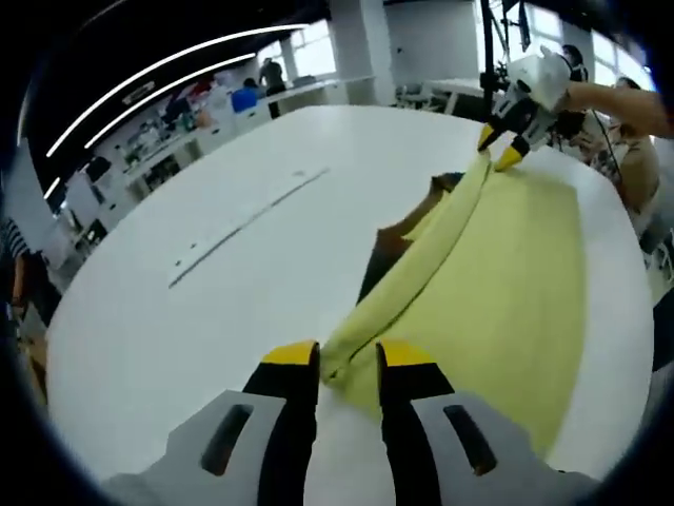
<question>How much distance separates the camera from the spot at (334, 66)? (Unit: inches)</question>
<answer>135.3 inches.</answer>
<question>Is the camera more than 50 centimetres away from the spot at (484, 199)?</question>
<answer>No.</answer>
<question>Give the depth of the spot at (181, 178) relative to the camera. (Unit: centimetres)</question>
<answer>52.2 centimetres.</answer>
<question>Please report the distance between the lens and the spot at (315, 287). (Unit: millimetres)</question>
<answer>186 millimetres.</answer>
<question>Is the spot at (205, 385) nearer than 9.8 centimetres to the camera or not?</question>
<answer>No.</answer>
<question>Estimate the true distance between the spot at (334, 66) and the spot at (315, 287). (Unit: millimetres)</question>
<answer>4949 millimetres.</answer>
